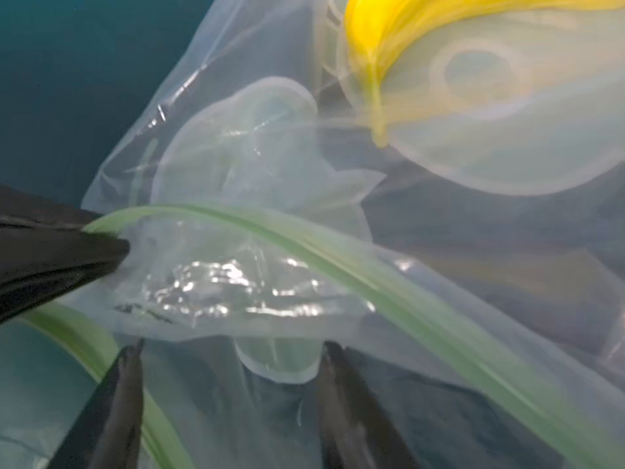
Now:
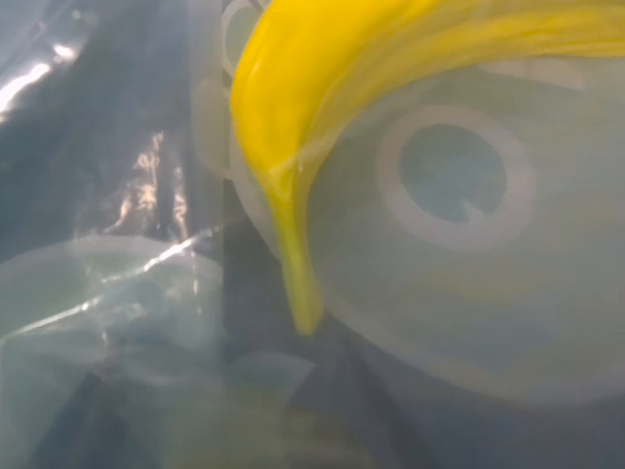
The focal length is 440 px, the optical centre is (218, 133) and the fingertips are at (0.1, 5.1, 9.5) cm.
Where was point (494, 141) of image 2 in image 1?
[508, 58]
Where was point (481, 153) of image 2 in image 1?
[499, 65]
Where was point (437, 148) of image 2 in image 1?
[471, 62]
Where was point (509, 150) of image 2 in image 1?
[517, 63]
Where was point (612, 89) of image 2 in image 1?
[594, 29]
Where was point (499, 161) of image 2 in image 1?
[510, 69]
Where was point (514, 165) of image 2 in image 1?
[519, 71]
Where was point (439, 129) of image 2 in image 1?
[473, 52]
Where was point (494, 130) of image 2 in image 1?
[509, 52]
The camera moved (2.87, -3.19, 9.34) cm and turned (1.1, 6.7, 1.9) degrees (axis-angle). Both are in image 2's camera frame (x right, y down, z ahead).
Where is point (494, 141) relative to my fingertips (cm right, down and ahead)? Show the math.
Same point in image 1: (508, 58)
Lens distortion: small, but non-square pixels can throw off triangulation
Depth by eye ≈ 12.8 cm
Right of the camera = (x - centre x) × depth / focal length = (494 - 218) × 12.8 / 440 = 8.0 cm
Down from the camera = (y - centre y) × depth / focal length = (141 - 133) × 12.8 / 440 = 0.2 cm
Offset = (right, down, depth) - fingertips = (8.0, 0.2, 12.8) - (0.1, 5.1, 9.5) = (7.9, -4.9, 3.3) cm
If I closed now, would that point be between the fingertips? no
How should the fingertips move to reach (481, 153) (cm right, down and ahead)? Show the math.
Same point in image 1: (499, 65)
Lens distortion: small, but non-square pixels can throw off triangulation
Depth by eye ≈ 12.7 cm
Right of the camera = (x - centre x) × depth / focal length = (481 - 218) × 12.7 / 440 = 7.6 cm
Down from the camera = (y - centre y) × depth / focal length = (153 - 133) × 12.7 / 440 = 0.6 cm
Offset = (right, down, depth) - fingertips = (7.6, 0.6, 12.7) - (0.1, 5.1, 9.5) = (7.5, -4.5, 3.2) cm
If I closed now, would that point be between the fingertips? no
